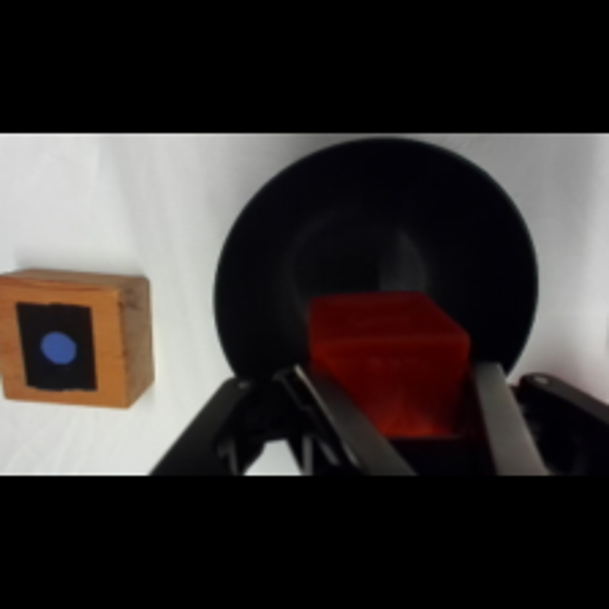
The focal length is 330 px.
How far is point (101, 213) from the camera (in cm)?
23.3
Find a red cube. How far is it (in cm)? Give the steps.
Pixel: (403, 360)
Opposite edges: (314, 365), (468, 365)
Size in pixels = 468 - 314 = 154 px
Actual size: about 5.2 cm
Distance = focal length * actual size / size in pixels = 330 * 5.2 / 154 = 11.1 cm
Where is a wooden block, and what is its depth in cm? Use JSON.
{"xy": [82, 338], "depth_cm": 21.6}
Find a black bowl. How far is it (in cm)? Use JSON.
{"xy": [368, 213], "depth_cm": 22.6}
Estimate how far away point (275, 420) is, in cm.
10.8
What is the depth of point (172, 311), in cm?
25.0
